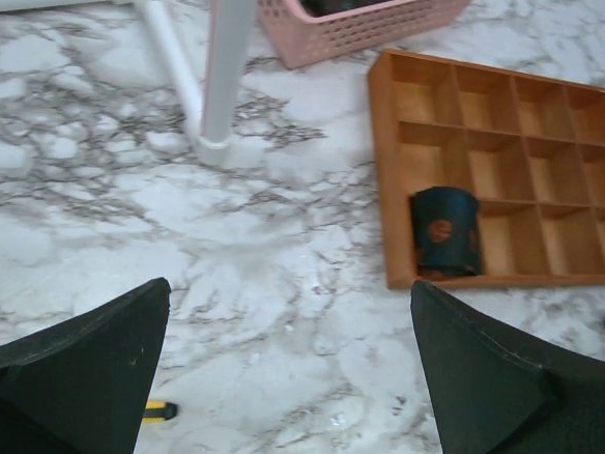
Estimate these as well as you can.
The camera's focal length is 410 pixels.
depth at point column 523, row 357 (centimetres) = 7.7
depth at point column 213, row 392 (centimetres) = 34.5
depth at point column 485, row 381 (centimetres) = 8.7
depth at point column 276, row 448 (centimetres) = 34.6
